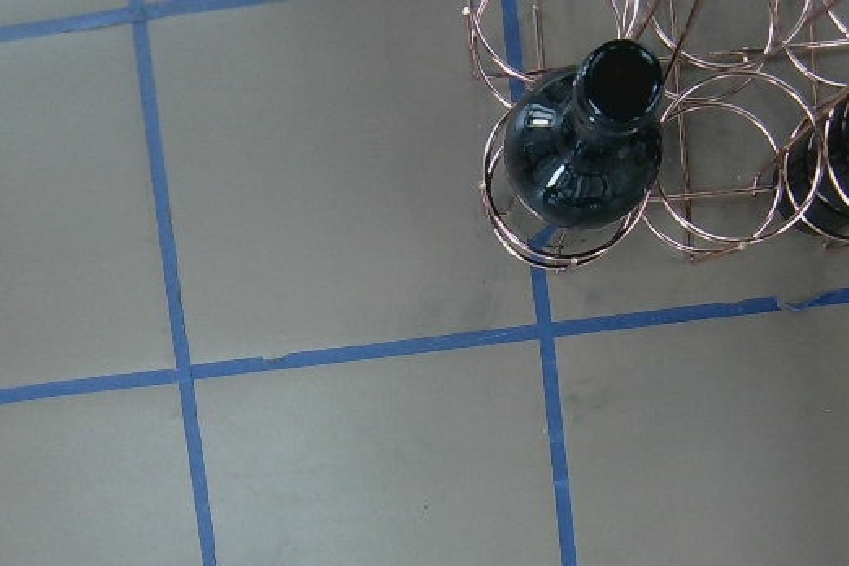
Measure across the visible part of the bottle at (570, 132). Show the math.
Physical size: about 6.7 cm
Edges: (506, 131), (659, 134)
Size in pixels = sqrt((659 - 506)^2 + (134 - 131)^2) = 153 px
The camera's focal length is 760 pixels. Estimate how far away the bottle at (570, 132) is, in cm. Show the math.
Distance = focal length * physical size / size in pixels = 760 * 6.7 / 153 = 33.3 cm
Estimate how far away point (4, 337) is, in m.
0.512
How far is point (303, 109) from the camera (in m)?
0.496
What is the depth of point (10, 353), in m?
0.512
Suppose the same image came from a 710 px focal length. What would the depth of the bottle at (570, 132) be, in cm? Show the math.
Distance = focal length * physical size / size in pixels = 710 * 6.7 / 153 = 31.1 cm
